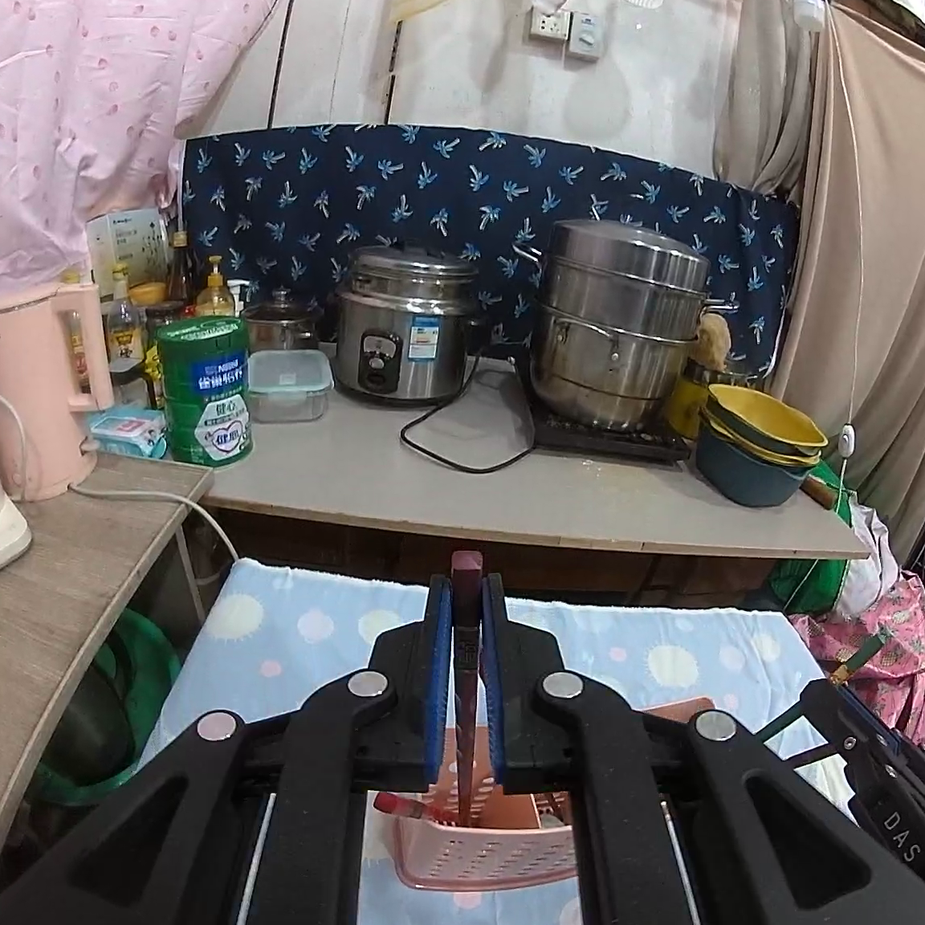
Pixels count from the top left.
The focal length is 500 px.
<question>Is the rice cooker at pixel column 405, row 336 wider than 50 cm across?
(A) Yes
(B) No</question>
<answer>(B) No</answer>
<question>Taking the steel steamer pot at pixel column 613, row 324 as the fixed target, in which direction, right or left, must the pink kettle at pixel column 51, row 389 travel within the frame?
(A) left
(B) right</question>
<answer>(B) right</answer>
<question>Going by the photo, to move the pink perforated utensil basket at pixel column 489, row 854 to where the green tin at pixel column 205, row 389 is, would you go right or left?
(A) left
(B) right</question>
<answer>(A) left</answer>
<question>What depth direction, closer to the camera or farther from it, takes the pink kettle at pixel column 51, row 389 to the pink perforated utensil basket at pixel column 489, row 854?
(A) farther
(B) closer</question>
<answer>(B) closer</answer>
